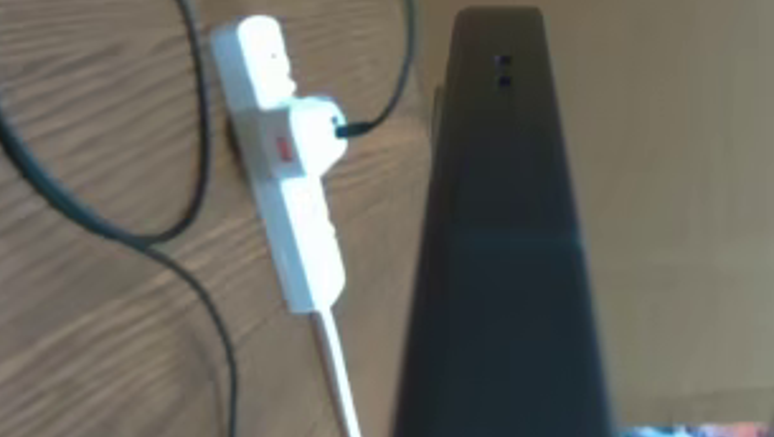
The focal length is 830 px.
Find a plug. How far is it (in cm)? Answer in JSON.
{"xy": [288, 125], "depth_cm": 53.2}
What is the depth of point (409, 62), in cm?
90.7
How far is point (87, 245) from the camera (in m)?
0.411
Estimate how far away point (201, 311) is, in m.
0.501
